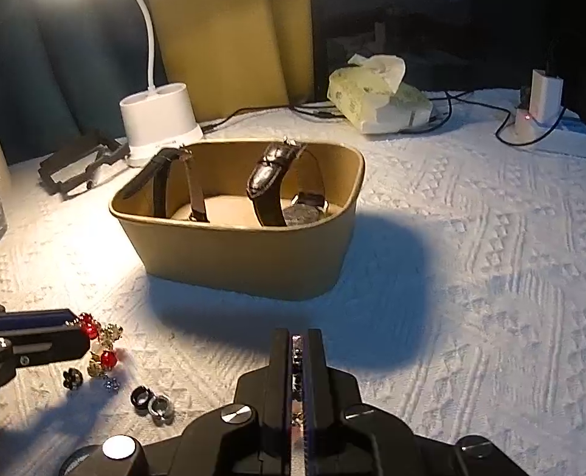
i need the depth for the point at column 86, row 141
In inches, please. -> 18.4 inches
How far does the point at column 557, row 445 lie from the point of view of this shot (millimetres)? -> 119 millimetres
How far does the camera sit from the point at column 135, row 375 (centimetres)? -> 18.4 centimetres
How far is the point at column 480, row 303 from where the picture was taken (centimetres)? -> 19.7 centimetres
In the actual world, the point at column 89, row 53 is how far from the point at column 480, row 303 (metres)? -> 0.554 metres
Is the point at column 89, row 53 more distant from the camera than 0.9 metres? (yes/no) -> No
